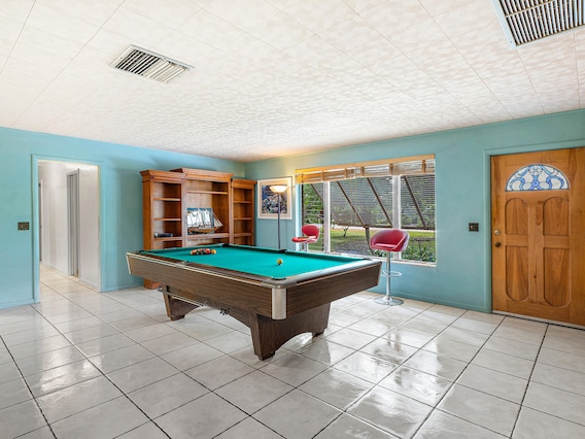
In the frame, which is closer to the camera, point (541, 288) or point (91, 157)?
point (541, 288)

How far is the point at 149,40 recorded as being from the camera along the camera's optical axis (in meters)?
2.28

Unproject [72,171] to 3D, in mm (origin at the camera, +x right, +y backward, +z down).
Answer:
(-4455, -6866, -975)

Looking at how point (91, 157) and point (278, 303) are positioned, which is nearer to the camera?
point (278, 303)

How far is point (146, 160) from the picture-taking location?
6068 mm

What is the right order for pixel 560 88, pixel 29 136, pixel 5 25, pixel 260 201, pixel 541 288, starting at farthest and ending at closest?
1. pixel 260 201
2. pixel 29 136
3. pixel 541 288
4. pixel 560 88
5. pixel 5 25

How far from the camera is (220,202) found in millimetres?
6989

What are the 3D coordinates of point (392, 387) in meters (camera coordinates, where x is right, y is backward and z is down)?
(0.75, -2.43, 1.26)

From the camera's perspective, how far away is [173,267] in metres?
3.21

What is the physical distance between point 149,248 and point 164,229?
62 centimetres

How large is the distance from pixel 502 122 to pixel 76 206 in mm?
7651

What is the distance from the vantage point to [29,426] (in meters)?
2.08

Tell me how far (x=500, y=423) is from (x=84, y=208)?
6790 millimetres

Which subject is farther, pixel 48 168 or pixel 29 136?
pixel 48 168

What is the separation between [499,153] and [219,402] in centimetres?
425

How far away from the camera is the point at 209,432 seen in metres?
1.98

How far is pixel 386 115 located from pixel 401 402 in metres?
3.06

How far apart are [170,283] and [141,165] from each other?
351cm

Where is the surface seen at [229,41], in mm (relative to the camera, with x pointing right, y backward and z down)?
(-433, -2284, -1224)

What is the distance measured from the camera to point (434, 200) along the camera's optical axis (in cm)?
485

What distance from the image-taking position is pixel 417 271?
4.88 meters

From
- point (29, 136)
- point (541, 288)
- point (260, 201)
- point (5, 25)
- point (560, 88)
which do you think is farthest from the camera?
point (260, 201)

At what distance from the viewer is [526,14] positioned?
74.9 inches
